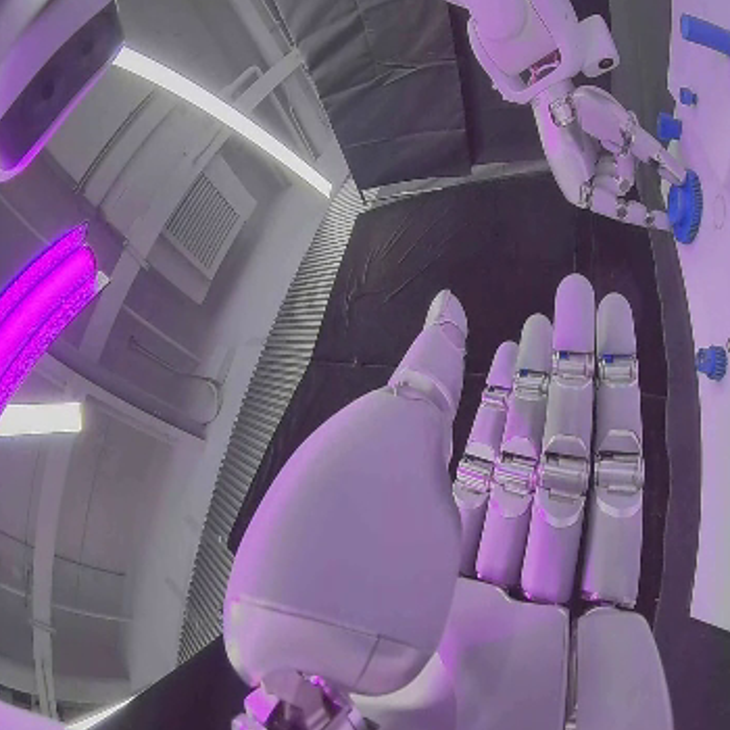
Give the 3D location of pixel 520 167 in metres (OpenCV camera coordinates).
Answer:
(0.640, -0.722, 1.031)

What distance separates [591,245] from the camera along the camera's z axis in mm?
718

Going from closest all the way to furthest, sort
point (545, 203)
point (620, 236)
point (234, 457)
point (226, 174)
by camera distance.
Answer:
point (620, 236), point (545, 203), point (234, 457), point (226, 174)

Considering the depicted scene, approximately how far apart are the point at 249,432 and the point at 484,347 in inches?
54.35

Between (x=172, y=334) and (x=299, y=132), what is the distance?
1.867 meters

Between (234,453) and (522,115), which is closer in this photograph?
(522,115)

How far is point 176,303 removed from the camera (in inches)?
84.33

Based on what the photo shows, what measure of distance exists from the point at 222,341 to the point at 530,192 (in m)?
2.222

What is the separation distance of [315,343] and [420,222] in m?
0.636

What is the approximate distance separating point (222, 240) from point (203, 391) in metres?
1.037

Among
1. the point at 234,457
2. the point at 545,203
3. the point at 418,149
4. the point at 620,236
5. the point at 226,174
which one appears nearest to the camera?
the point at 620,236

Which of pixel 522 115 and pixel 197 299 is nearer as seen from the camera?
pixel 522 115

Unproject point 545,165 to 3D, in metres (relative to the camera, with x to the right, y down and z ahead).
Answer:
(0.713, -0.705, 0.944)

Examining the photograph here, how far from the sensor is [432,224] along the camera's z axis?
1158mm

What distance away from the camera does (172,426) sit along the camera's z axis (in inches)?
74.04

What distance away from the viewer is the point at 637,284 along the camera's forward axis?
1.927 ft

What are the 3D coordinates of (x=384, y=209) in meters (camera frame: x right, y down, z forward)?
(0.084, -0.642, 1.403)

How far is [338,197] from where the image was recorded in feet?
6.199

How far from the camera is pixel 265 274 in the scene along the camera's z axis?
2.310 meters

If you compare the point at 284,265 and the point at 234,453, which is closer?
the point at 234,453

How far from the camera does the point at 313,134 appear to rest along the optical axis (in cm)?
251.2

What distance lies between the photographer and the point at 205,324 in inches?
88.35

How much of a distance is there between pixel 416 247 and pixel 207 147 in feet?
5.723
